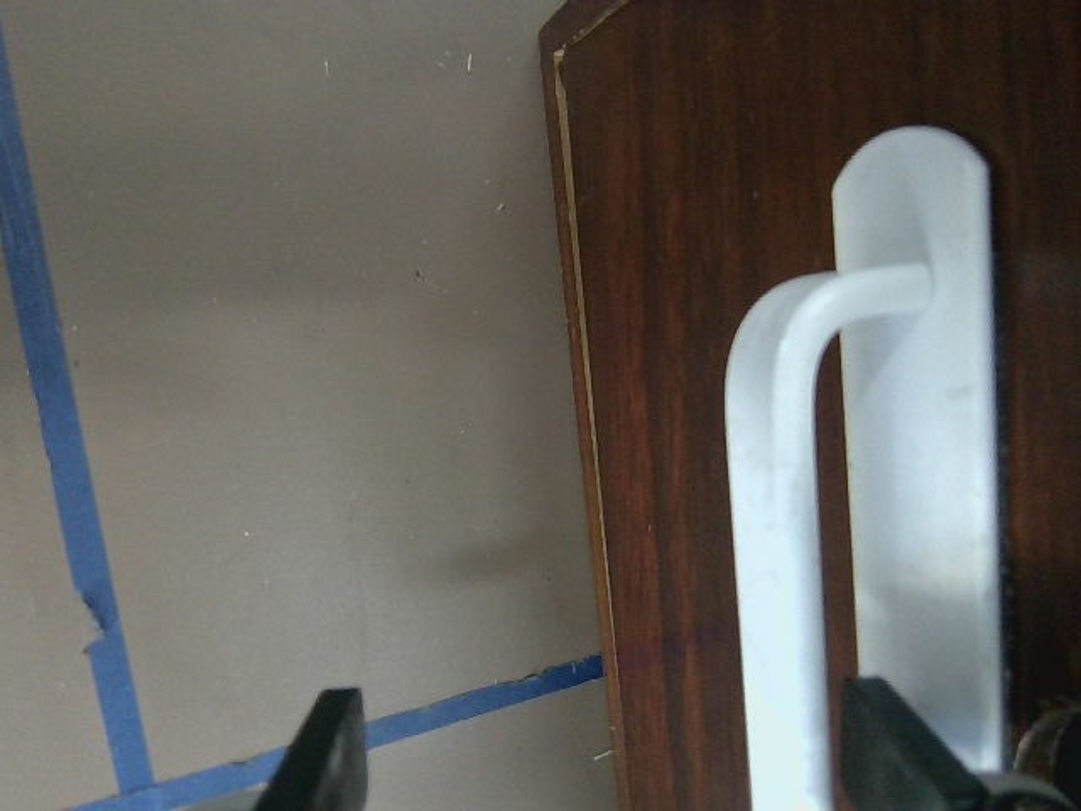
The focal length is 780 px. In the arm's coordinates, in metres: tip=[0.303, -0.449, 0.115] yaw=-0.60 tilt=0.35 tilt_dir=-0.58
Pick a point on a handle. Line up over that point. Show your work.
Handle: at (906, 299)
Where the gripper would land: (459, 548)
Offset right in the picture ≈ 0.029 m
Offset up in the picture ≈ 0.078 m
Picture right, in the arm's axes = (cos(yaw), sin(yaw)) = (cos(-0.60), sin(-0.60)) = (0.825, -0.565)
Picture up, in the arm's axes = (-sin(yaw), cos(yaw)) = (0.565, 0.825)
Move = offset right × picture right + offset up × picture up = 0.029 × (0.825, -0.565) + 0.078 × (0.565, 0.825) = (0.068, 0.048) m
Goal = tip + move = (0.303, -0.449) + (0.068, 0.048) = (0.371, -0.401) m
Distance to move = √(0.068² + 0.048²) = 0.083 m
Lined up before the move (within 0.02 m)? 0.083 ≥ 0.02, so no
